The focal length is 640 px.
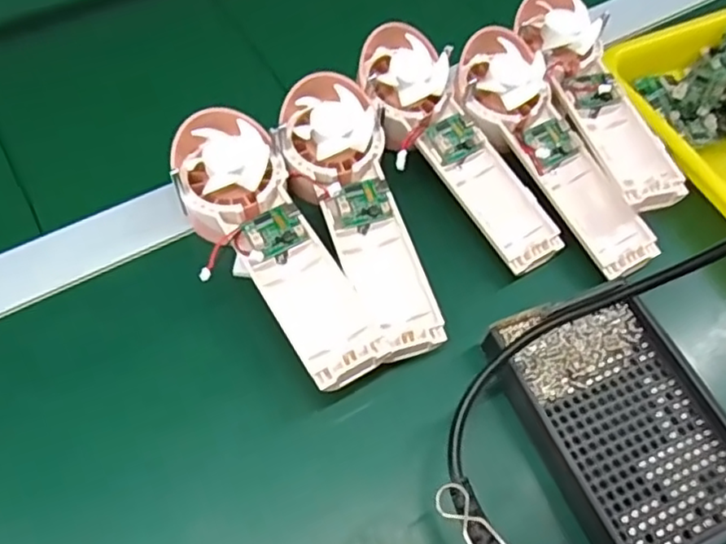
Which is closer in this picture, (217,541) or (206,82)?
(217,541)

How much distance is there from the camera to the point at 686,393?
337 mm

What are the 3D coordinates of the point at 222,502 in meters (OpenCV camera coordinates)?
(-0.071, 0.117, 0.323)

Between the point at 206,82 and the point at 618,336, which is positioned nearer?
the point at 618,336

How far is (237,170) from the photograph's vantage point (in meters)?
0.35

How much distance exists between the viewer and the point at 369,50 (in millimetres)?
407

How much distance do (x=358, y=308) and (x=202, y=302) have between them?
0.10 m

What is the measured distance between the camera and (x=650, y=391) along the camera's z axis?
337mm

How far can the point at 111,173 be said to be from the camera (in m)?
0.46

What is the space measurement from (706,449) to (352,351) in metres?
0.19

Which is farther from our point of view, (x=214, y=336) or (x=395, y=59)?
(x=395, y=59)

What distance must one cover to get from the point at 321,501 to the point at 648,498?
16.1 centimetres

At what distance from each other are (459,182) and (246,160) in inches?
5.09

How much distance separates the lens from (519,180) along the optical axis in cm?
39.6

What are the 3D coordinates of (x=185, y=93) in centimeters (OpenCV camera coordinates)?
(-13.1, -13.2, 47.1)

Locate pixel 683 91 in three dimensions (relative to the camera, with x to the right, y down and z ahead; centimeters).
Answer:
(22.2, -12.5, 44.2)

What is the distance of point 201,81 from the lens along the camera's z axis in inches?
18.59

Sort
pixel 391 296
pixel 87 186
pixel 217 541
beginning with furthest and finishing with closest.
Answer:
pixel 87 186 > pixel 391 296 > pixel 217 541

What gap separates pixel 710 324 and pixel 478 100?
0.20m

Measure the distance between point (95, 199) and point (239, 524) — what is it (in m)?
0.26

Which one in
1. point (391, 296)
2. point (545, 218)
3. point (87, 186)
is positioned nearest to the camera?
point (391, 296)

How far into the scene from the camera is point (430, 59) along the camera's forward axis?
406 millimetres

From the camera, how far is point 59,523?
31.3 cm
